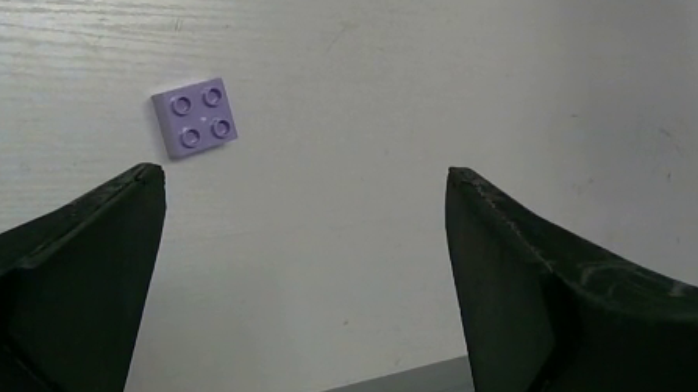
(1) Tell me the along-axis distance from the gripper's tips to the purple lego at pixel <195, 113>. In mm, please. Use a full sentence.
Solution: The forward distance from the fingertips along the gripper's pointing direction to the purple lego at pixel <195, 113> is 104 mm.
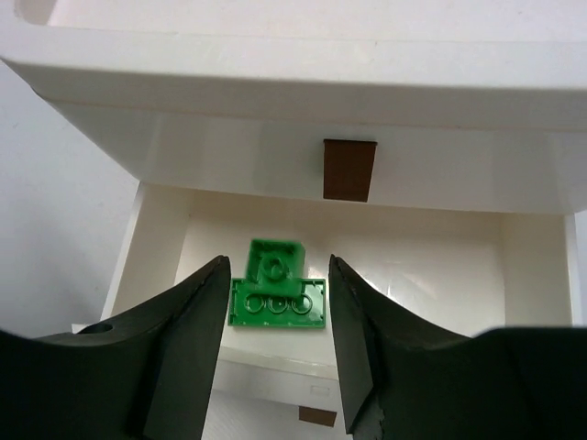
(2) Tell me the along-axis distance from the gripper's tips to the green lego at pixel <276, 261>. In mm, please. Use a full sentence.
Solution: The forward distance from the fingertips along the gripper's pointing direction to the green lego at pixel <276, 261> is 52 mm.
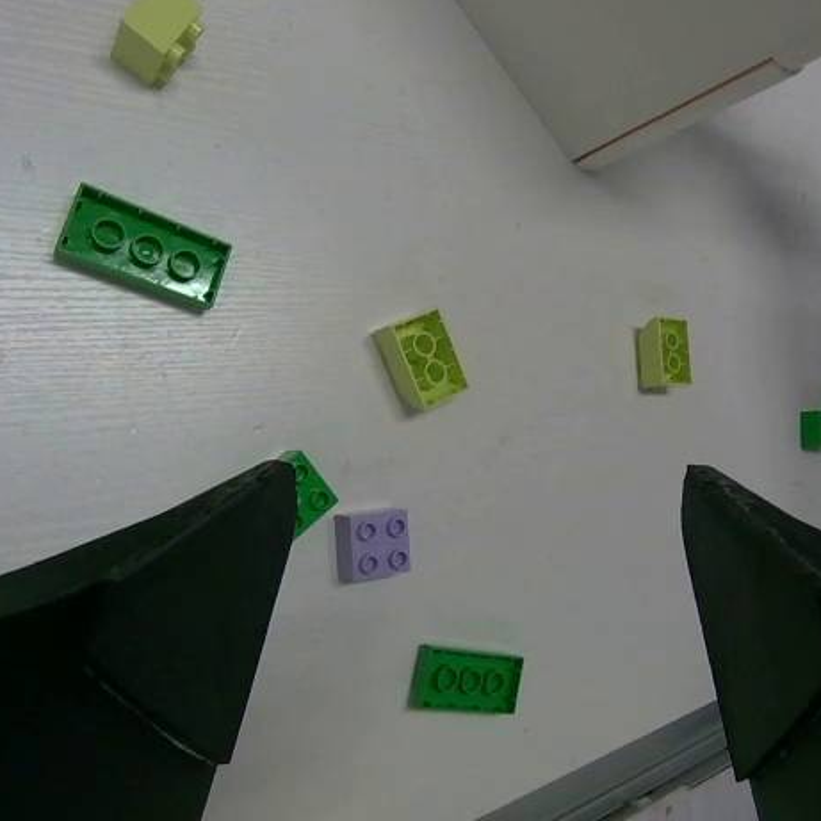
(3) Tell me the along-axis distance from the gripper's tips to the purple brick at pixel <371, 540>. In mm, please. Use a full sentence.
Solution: The forward distance from the fingertips along the gripper's pointing direction to the purple brick at pixel <371, 540> is 80 mm.
